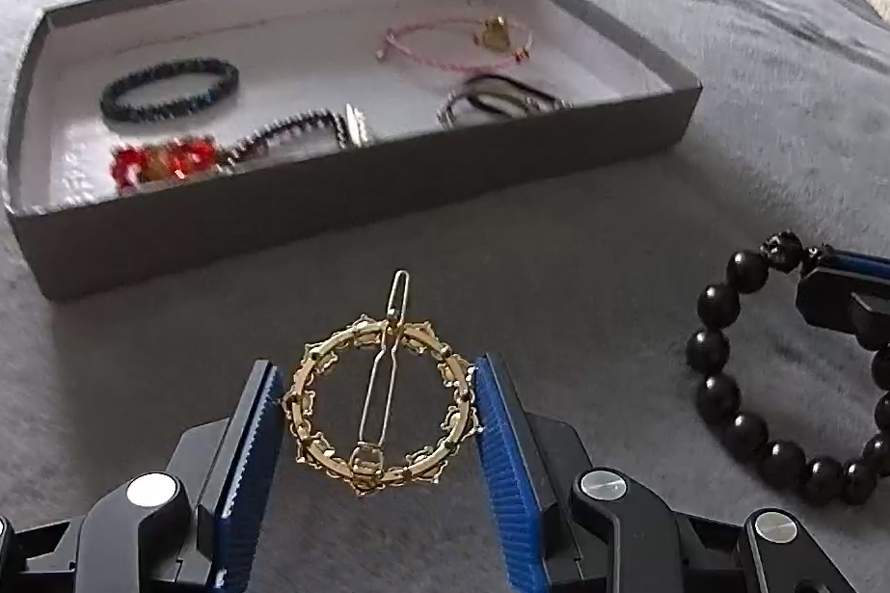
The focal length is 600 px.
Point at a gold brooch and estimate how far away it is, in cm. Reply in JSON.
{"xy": [367, 474], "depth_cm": 11.2}
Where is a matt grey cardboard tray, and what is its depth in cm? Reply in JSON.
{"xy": [303, 30], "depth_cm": 33.0}
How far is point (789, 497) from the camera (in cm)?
13.1
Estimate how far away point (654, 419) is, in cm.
15.5
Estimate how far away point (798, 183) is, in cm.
25.4
